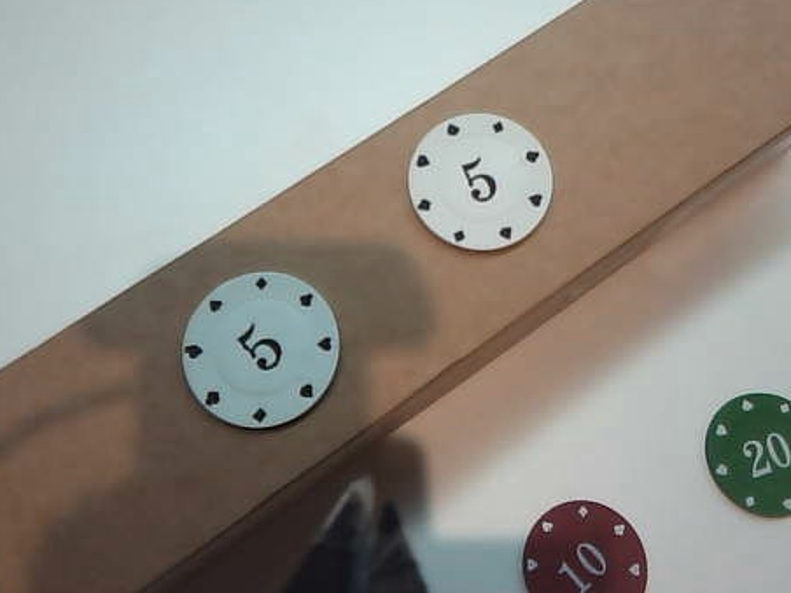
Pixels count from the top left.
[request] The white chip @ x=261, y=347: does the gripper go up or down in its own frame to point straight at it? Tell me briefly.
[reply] Move the gripper down.
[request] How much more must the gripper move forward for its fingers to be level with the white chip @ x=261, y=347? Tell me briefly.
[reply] Roughly 9.2 centimeters ahead of the tips.
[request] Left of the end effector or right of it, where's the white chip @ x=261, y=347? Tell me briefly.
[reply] Left, as far as I can tell.
